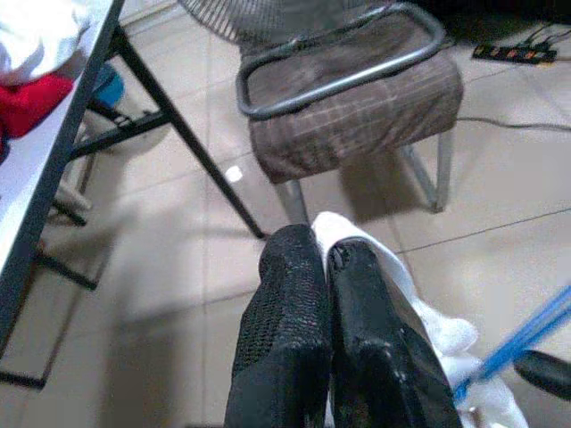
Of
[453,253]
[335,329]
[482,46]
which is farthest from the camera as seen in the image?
[482,46]

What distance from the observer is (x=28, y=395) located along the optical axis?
1010 mm

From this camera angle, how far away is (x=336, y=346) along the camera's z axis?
0.201ft

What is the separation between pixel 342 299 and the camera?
64mm

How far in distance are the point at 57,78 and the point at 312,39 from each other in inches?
23.95

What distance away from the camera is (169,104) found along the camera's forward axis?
0.714m

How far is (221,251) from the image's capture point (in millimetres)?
1102

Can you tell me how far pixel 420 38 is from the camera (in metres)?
0.724

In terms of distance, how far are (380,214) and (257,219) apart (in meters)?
0.378

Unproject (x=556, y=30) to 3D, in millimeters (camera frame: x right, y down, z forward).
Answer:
(896, -633, 1205)

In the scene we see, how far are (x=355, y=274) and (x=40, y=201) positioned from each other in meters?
0.283

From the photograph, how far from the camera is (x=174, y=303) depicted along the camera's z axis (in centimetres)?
104.7

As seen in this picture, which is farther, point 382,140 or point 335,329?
point 382,140

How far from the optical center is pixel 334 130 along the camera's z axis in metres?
0.682

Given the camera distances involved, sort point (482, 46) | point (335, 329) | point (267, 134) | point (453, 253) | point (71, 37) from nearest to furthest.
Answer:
point (335, 329)
point (71, 37)
point (267, 134)
point (453, 253)
point (482, 46)

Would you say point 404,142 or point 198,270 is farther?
point 198,270

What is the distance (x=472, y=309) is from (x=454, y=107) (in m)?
0.438

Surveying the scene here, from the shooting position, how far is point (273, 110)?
2.308 ft

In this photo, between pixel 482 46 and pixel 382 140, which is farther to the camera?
pixel 482 46

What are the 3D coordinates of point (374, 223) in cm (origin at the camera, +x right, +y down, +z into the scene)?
(23.4, 1.2, 98.4)

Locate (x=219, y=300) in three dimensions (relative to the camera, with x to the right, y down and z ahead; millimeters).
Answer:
(-190, 226, 1004)

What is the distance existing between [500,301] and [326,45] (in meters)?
0.682

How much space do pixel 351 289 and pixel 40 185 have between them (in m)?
0.292
